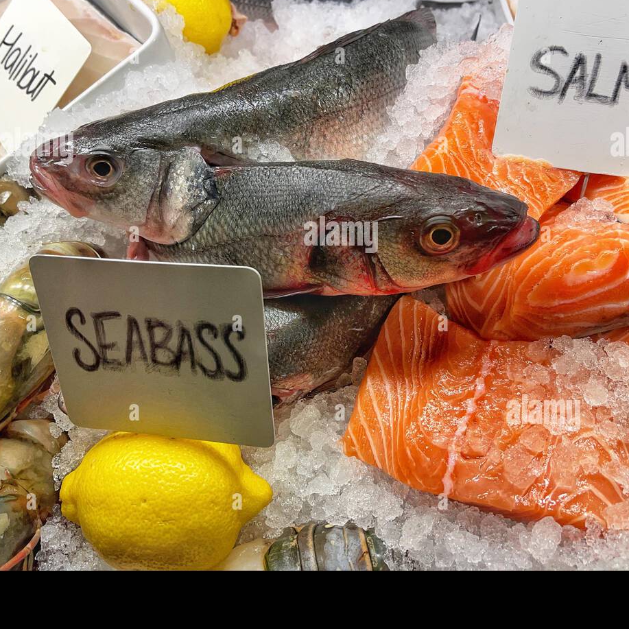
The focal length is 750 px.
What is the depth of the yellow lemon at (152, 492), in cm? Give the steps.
Endpoints: (61, 482), (272, 499)
Real size ≈ 9.3 cm
Size in pixels = √((272 - 61)² + (499 - 482)²) = 212 px
Distance from the camera = focal length · real size / size in pixels = 750 · 9.3 / 212 = 32.9 cm
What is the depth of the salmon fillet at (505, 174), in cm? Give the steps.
Endpoints: (450, 111), (575, 185)
Real size ≈ 8.2 cm
Size in pixels = √((575 - 450)² + (185 - 111)²) = 145 px
Distance from the camera = focal length · real size / size in pixels = 750 · 8.2 / 145 = 42.4 cm
